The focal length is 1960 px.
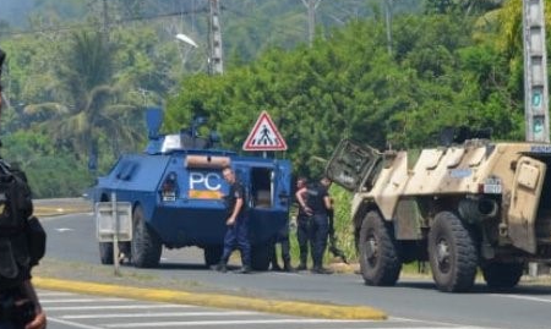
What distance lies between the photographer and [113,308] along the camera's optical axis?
24.7 m

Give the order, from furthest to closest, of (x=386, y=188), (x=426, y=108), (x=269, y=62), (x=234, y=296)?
(x=269, y=62) → (x=426, y=108) → (x=386, y=188) → (x=234, y=296)

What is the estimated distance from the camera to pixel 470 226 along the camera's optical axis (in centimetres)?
2771

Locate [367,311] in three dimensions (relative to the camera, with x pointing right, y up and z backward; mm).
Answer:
(1056, -1679, -22394)

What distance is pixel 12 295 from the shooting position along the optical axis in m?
6.80

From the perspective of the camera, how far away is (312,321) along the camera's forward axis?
72.3 ft

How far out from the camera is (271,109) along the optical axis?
52.8m

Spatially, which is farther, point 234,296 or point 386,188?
point 386,188

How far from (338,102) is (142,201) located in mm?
17968

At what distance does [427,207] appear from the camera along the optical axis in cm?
2880

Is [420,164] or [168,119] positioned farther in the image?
[168,119]

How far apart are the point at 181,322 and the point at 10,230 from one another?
15491 mm

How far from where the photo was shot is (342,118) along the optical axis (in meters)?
51.6

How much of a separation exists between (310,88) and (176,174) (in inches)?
735

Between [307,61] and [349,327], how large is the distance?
31.7m

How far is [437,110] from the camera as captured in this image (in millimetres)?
45626

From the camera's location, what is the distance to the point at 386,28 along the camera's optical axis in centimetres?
6266

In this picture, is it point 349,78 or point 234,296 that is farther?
point 349,78

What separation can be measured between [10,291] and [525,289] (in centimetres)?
2348

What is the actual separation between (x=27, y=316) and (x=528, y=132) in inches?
947

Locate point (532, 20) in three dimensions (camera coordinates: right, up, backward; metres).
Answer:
(4.03, 2.27, -30.69)

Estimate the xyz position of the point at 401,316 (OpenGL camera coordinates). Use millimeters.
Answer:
(1468, -1777, -22910)

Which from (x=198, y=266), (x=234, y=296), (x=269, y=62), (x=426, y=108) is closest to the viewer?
(x=234, y=296)
